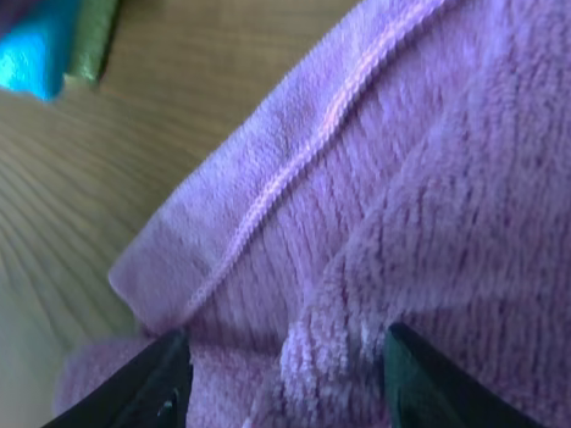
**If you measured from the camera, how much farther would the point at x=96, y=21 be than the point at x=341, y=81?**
roughly 3.6 inches

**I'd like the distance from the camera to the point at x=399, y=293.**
roughly 3.7 inches

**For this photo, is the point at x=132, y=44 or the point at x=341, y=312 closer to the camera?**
the point at x=341, y=312

